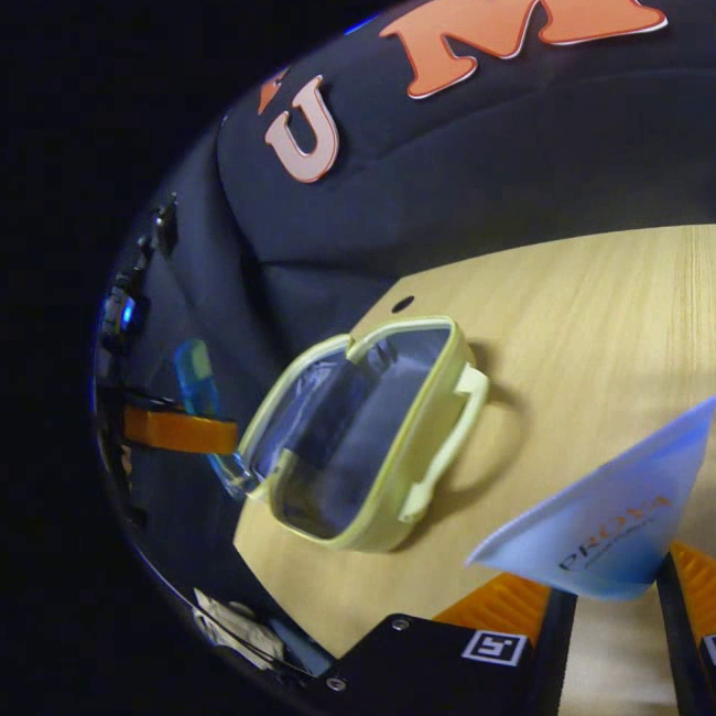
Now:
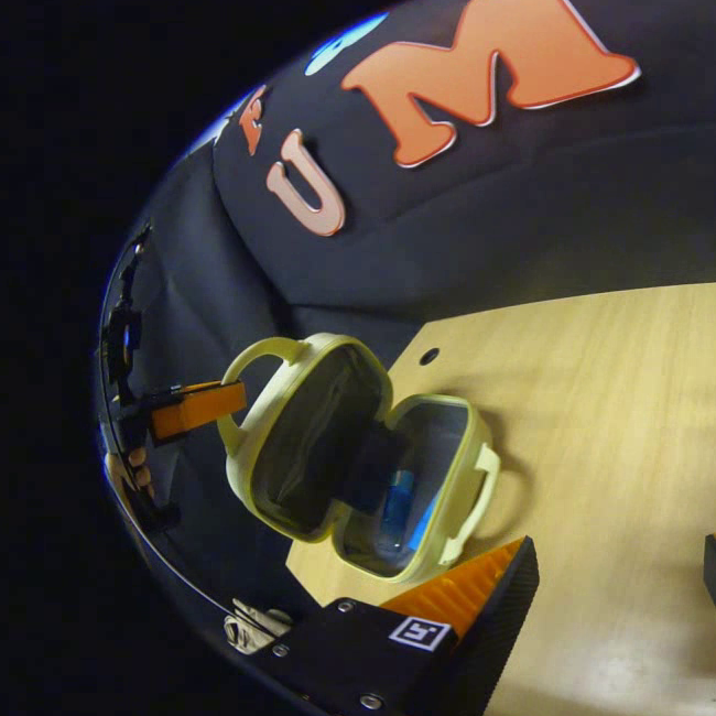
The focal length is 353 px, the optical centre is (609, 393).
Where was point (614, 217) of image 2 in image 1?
[621, 149]
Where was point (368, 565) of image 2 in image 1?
[311, 529]
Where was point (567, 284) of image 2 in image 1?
[561, 224]
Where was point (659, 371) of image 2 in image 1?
[667, 297]
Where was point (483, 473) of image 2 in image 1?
[463, 396]
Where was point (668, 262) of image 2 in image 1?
[671, 200]
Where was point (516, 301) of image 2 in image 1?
[502, 245]
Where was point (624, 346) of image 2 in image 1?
[624, 277]
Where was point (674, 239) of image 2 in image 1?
[681, 175]
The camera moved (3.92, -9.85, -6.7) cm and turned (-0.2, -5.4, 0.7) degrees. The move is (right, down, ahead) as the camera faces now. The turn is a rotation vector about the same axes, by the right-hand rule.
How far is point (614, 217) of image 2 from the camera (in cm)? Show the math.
In image 1: (621, 149)
Lens distortion: too large to triangulate
Estimated depth ≈ 42.9 cm
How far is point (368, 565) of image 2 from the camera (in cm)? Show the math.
In image 1: (311, 529)
Lens distortion: too large to triangulate
Estimated depth ≈ 35.0 cm
